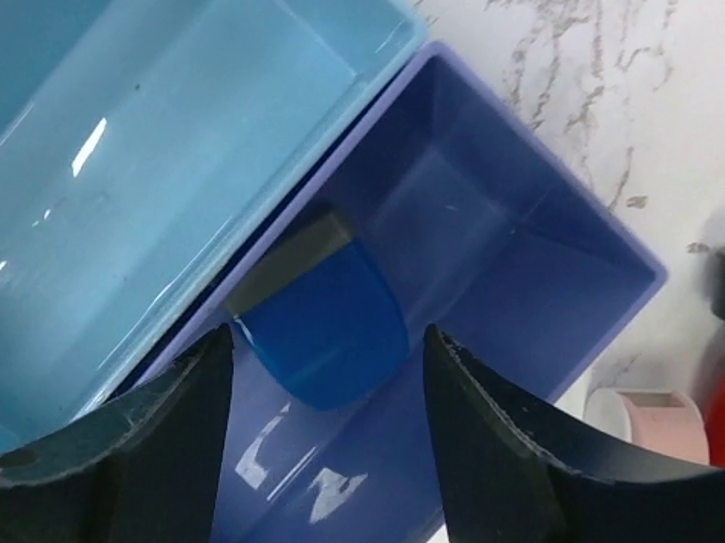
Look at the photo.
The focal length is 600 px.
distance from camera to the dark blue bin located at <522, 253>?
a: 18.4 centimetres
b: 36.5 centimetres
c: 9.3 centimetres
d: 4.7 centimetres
a
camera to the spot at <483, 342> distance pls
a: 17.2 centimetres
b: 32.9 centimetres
a
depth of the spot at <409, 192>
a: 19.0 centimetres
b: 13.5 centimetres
a
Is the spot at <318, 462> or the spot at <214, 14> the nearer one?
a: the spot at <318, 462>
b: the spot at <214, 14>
b
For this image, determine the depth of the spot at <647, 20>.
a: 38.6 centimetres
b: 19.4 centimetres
b
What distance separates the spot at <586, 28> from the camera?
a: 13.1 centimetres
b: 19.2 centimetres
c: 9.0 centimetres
b
